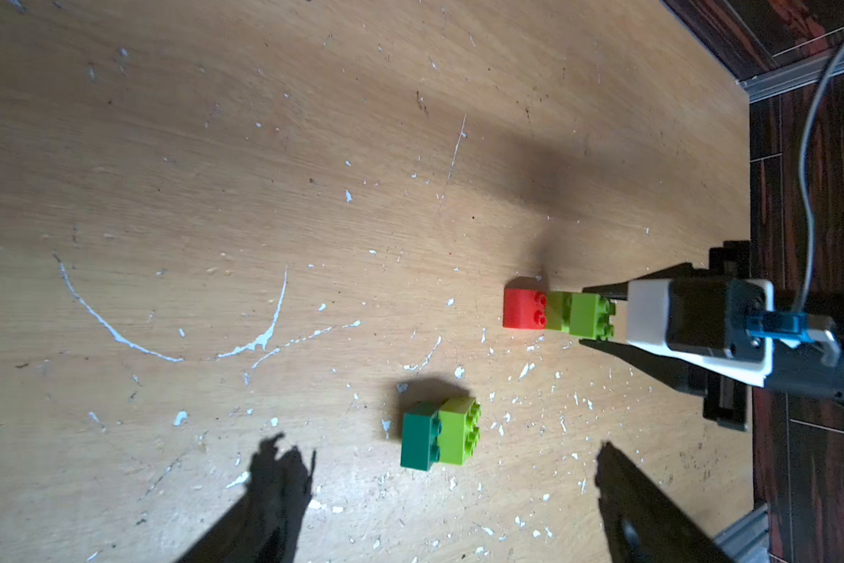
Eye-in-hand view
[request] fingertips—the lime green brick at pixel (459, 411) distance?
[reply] around 16.3cm
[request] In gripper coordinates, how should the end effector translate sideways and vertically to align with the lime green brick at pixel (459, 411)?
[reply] right 1.0cm / down 11.2cm
